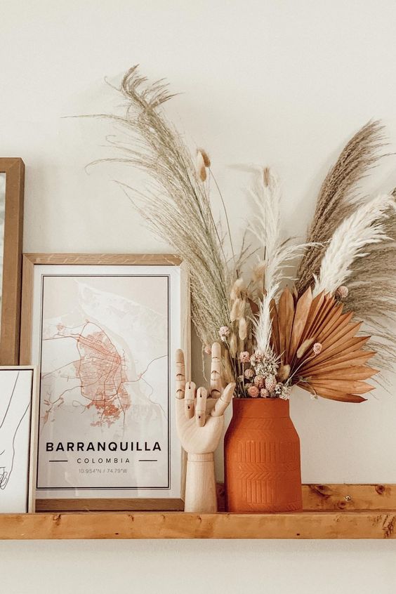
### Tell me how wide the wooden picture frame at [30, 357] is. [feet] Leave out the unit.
1.0

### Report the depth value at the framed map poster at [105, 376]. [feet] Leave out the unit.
5.3

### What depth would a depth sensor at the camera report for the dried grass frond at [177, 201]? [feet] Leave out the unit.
5.3

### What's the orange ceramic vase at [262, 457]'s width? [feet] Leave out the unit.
0.4

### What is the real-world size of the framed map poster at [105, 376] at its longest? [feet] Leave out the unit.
1.5

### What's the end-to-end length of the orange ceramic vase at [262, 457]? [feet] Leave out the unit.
0.6

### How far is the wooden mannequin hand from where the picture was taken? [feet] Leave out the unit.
5.0

